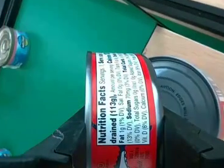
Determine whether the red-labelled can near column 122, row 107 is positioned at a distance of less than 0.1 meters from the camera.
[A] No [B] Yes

B

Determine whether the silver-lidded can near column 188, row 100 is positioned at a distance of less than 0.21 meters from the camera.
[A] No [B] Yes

B

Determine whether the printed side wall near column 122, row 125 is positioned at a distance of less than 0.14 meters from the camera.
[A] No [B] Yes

B

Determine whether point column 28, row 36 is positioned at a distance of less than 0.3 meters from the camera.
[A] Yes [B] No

B

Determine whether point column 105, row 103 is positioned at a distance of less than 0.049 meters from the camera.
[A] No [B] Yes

A

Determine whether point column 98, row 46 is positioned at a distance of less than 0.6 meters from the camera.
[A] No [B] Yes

B

